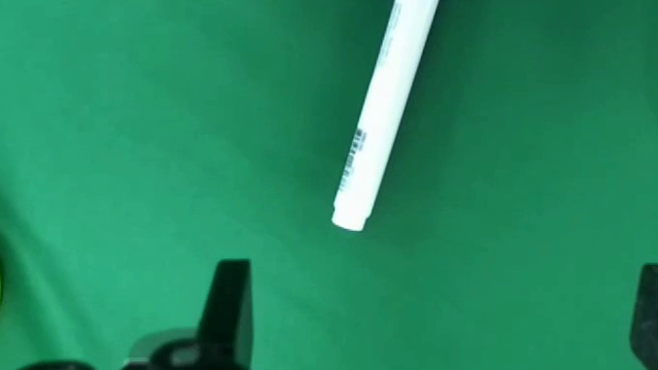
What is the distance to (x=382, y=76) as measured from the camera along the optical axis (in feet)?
0.885

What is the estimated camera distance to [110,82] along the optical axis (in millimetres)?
275

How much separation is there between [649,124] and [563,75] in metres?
0.043

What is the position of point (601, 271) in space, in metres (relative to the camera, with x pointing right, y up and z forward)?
(0.116, -0.037, 0.306)

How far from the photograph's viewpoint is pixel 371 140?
10.73 inches

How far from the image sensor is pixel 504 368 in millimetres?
312

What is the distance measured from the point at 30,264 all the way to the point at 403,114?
6.39 inches

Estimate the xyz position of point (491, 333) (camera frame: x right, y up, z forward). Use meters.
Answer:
(0.070, -0.064, 0.308)

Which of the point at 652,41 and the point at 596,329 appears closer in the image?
the point at 652,41

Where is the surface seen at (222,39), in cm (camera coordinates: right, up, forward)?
(-4.1, 5.6, 27.5)

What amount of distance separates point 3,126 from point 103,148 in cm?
3.9

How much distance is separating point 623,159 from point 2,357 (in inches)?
10.63

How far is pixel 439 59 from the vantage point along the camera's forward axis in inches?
11.13

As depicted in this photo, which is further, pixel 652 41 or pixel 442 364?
pixel 442 364

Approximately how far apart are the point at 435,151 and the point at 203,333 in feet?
0.594

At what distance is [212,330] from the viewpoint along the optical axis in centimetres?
12.6

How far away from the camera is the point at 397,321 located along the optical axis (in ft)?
0.995

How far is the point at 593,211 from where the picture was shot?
0.300m

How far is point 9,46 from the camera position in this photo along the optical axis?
26.9cm

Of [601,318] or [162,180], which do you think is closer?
[162,180]

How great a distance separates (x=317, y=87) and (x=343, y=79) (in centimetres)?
1.1
